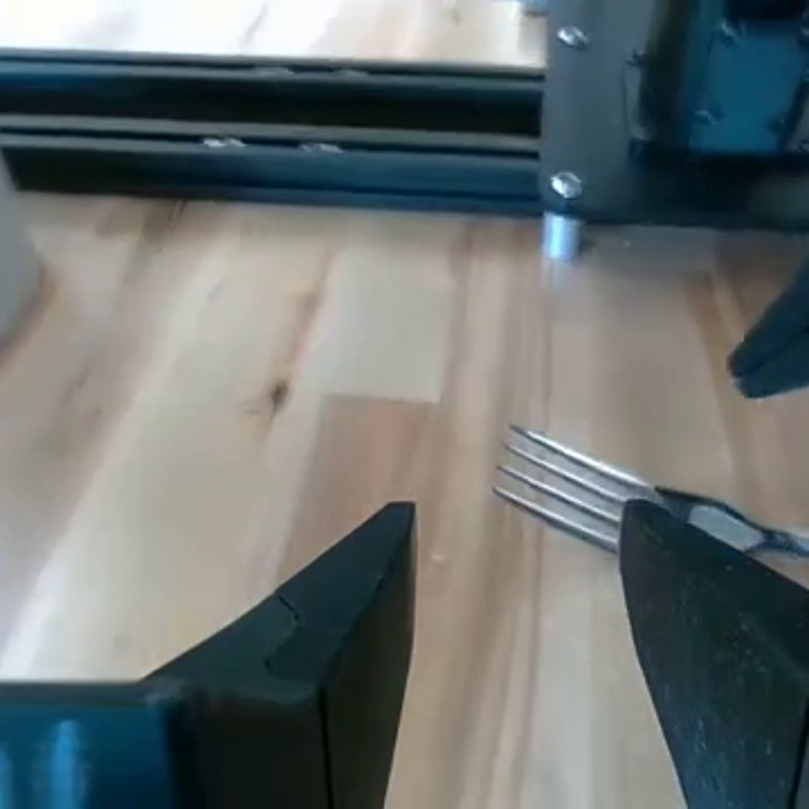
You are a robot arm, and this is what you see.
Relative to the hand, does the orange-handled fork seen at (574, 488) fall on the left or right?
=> Right.
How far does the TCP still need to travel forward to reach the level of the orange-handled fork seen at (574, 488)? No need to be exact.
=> 78 mm.
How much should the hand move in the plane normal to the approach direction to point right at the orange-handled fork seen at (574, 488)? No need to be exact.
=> 19 mm to the right and 30 mm down.
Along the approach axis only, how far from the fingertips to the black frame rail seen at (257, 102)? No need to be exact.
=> 230 mm.
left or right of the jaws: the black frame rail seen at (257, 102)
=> Left.
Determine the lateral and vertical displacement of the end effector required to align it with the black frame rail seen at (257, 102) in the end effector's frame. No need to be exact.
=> 96 mm to the left and 73 mm up.
